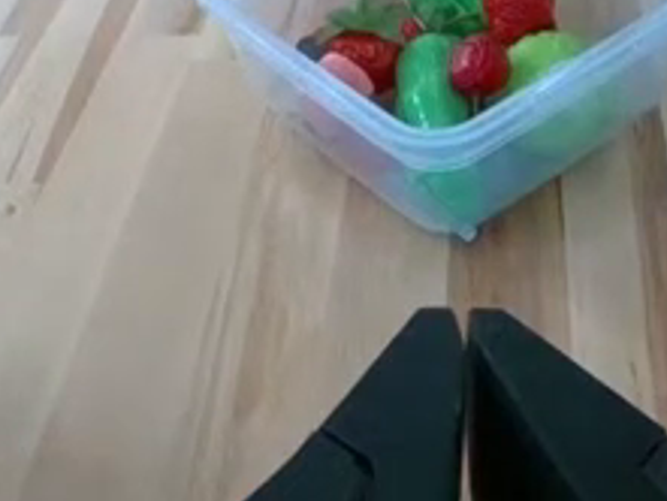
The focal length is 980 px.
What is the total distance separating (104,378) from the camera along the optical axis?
14.51 inches

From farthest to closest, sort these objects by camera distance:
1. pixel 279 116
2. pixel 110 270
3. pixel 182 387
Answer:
pixel 279 116 → pixel 110 270 → pixel 182 387

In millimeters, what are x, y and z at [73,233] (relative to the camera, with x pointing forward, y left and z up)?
(420, 109, 8)

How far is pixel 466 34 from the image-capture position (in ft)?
1.372

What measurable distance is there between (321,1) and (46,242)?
161 millimetres

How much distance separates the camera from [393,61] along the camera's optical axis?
0.414 meters

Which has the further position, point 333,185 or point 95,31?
point 95,31

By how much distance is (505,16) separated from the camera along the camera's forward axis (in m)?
0.403

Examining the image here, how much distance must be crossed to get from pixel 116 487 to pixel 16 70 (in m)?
0.255

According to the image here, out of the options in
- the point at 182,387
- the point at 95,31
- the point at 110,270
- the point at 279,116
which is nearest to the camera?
the point at 182,387

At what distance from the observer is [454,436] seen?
2.94 inches

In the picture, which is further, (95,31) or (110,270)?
(95,31)

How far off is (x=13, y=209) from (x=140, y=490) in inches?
6.25

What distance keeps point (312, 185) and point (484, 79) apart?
0.086 metres

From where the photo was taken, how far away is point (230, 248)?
1.314 feet

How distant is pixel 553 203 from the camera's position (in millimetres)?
384

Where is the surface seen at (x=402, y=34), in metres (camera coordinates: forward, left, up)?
(0.431, -0.031, 0.097)

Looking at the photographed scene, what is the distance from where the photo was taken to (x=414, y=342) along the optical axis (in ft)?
0.315

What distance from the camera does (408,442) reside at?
73 mm

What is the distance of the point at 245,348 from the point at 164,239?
7.0 centimetres

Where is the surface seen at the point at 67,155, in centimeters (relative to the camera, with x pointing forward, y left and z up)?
(45.3, 12.1, 4.4)

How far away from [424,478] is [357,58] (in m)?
0.352

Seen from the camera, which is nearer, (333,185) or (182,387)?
(182,387)
